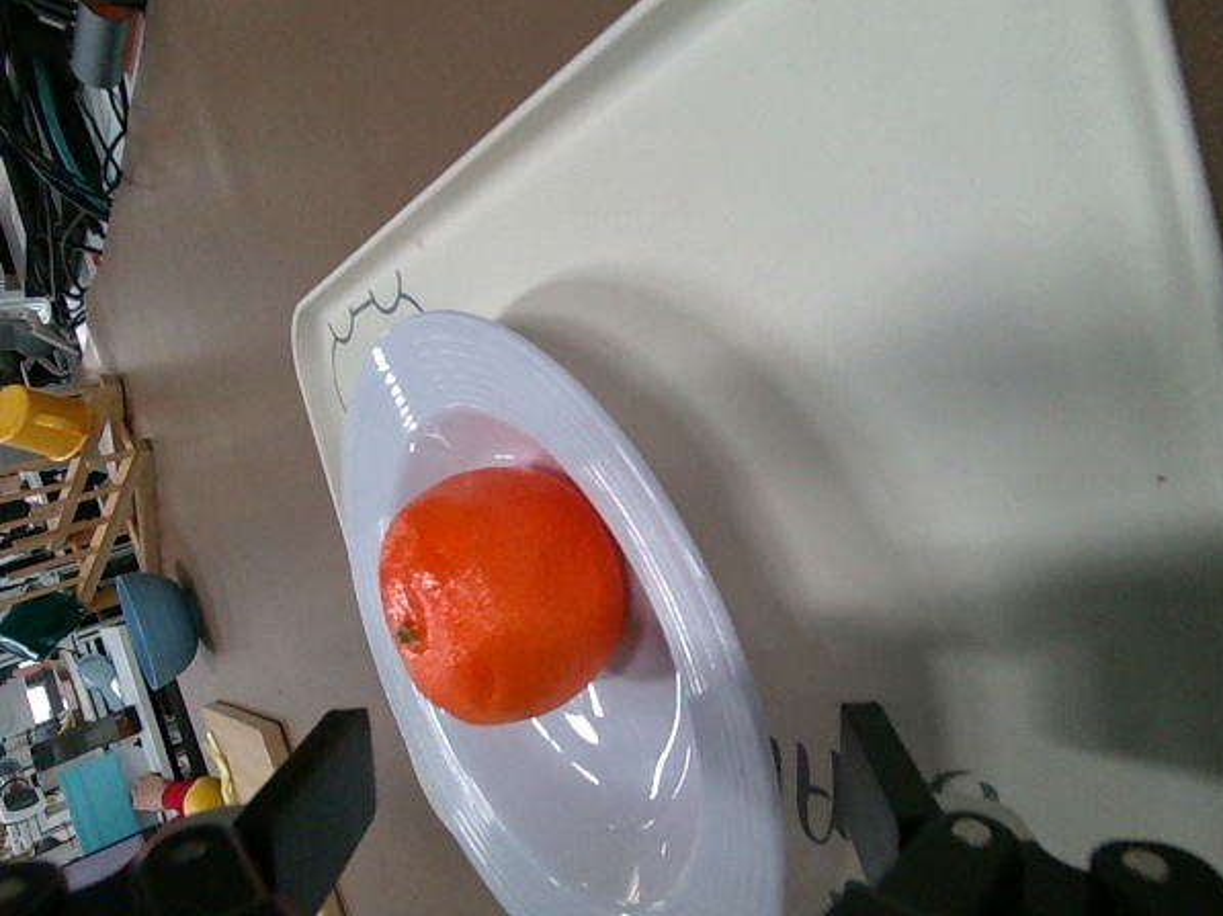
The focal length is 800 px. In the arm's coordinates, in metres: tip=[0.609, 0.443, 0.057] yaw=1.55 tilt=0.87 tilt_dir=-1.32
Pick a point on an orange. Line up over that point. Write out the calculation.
Orange: pixel (498, 568)
Where the gripper would land: (684, 672)
Gap right in the image ≈ -0.050 m
Gap up in the image ≈ 0.012 m
Image right, in the arm's axes = (cos(yaw), sin(yaw)) = (cos(1.55), sin(1.55)) = (0.021, 1.000)
Image up, in the arm's axes = (-sin(yaw), cos(yaw)) = (-1.000, 0.021)
Move = gap right × image right + gap up × image up = -0.050 × (0.021, 1.000) + 0.012 × (-1.000, 0.021) = (-0.013, -0.050) m
New position = tip + move = (0.609, 0.443) + (-0.013, -0.050) = (0.596, 0.393) m
Length of the move = √((-0.013)² + (-0.050)²) = 0.052 m
Lined up before moving (within 0.02 m)? 0.052 ≥ 0.02, so no
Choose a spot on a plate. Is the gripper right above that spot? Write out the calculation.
Plate: pixel (625, 802)
Where the gripper would land: (684, 672)
Gap right in the image ≈ -0.059 m
Gap up in the image ≈ -0.097 m
Image right, in the arm's axes = (cos(yaw), sin(yaw)) = (cos(1.55), sin(1.55)) = (0.021, 1.000)
Image up, in the arm's axes = (-sin(yaw), cos(yaw)) = (-1.000, 0.021)
Move = gap right × image right + gap up × image up = -0.059 × (0.021, 1.000) + (-0.097) × (-1.000, 0.021) = (0.096, -0.061) m
New position = tip + move = (0.609, 0.443) + (0.096, -0.061) = (0.705, 0.382) m
Length of the move = √(0.096² + (-0.061)²) = 0.114 m
Lined up (within 0.02 m)? 0.114 ≥ 0.02, so no
